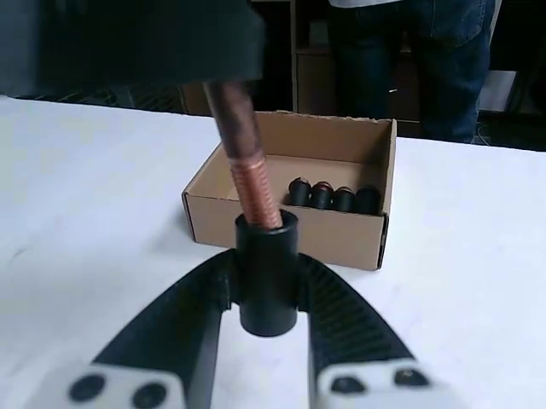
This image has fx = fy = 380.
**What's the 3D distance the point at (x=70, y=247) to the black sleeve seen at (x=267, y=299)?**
26 centimetres.

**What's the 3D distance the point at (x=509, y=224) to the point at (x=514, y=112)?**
181 centimetres.

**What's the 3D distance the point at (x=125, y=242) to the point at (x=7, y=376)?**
12 centimetres.

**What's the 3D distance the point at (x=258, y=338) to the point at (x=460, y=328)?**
13 centimetres.

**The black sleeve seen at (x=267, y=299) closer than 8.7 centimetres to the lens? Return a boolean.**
False

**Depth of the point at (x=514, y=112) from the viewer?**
181 centimetres.

